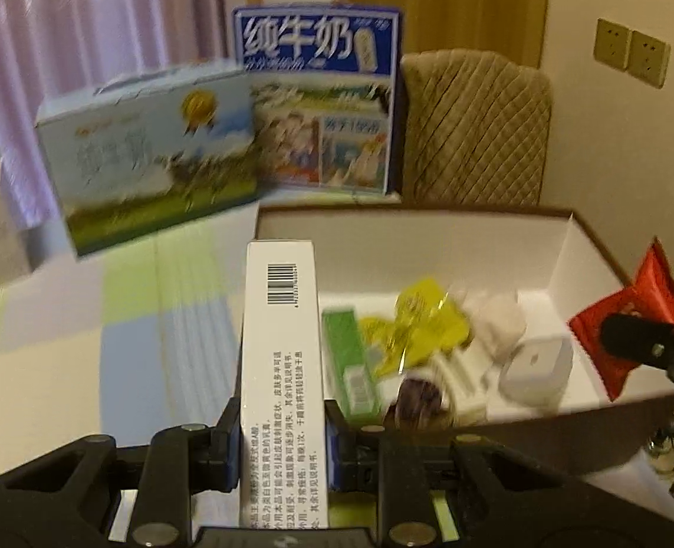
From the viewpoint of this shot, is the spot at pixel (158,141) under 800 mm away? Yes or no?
Yes
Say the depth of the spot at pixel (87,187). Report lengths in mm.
It's 480 mm away.
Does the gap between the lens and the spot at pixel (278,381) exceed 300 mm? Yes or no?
No
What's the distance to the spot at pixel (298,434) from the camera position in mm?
Close to 124 mm.
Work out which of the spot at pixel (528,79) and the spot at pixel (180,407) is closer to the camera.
That's the spot at pixel (180,407).
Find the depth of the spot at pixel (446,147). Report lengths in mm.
Approximately 775 mm.
